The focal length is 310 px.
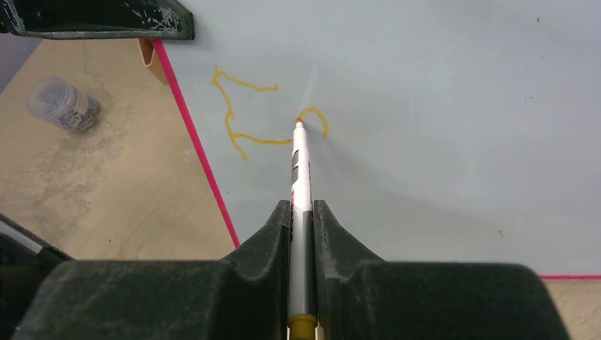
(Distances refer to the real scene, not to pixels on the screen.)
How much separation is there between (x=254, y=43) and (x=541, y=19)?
146 mm

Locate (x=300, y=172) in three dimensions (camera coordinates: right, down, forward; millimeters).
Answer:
(-3, -2, 155)

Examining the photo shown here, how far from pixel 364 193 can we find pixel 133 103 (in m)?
0.37

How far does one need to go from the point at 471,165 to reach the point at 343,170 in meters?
0.09

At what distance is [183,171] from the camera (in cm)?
39.8

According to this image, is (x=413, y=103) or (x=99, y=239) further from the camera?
(x=99, y=239)

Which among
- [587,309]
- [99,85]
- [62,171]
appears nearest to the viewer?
[587,309]

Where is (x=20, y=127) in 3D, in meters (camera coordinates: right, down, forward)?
(-0.421, -0.071, 0.448)

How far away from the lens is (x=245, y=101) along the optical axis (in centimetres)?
19.3

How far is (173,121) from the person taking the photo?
0.42m

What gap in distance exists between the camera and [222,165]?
228 millimetres

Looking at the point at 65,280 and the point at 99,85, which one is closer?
the point at 65,280

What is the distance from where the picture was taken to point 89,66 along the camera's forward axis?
46.4 centimetres

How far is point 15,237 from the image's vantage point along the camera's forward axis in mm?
397

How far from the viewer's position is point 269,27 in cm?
16.2

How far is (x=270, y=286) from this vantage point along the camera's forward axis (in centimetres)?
6.4

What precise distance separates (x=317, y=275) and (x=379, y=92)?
124 mm
